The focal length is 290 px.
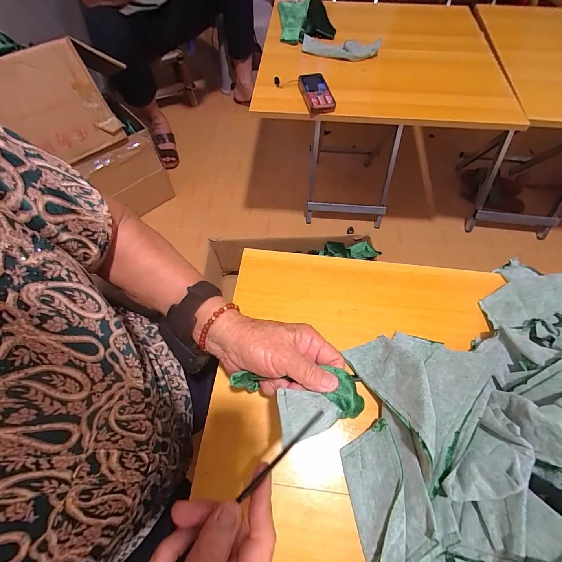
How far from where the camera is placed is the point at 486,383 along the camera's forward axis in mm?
317

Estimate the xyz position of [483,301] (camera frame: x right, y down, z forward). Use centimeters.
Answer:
(28.4, 2.8, 40.6)

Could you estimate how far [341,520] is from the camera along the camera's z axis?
0.296m

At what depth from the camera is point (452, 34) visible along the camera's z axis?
820 millimetres

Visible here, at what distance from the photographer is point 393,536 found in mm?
266

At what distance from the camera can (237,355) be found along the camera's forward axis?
10.98 inches

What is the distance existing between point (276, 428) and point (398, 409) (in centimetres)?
13.5

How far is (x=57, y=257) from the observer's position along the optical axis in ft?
0.689

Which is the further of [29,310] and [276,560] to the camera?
[276,560]

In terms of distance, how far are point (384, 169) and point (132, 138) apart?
984 millimetres

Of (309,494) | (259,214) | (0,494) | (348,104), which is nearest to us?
(0,494)

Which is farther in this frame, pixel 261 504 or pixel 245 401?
pixel 245 401

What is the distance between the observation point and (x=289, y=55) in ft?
2.578

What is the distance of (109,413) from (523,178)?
157.6 centimetres

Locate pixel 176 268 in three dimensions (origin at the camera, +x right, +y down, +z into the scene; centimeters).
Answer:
(-11.3, -1.3, 31.5)

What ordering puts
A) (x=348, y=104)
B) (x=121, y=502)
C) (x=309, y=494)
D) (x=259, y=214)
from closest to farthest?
(x=121, y=502) → (x=309, y=494) → (x=348, y=104) → (x=259, y=214)

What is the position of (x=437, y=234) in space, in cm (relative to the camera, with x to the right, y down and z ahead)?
(61.6, -18.2, 114.4)

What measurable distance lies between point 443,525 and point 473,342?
0.208 meters

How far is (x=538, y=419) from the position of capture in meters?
0.264

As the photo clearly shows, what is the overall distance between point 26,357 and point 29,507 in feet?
0.349

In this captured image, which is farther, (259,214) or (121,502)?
(259,214)

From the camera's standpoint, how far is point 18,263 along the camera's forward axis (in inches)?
7.46

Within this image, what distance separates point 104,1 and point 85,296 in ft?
3.886
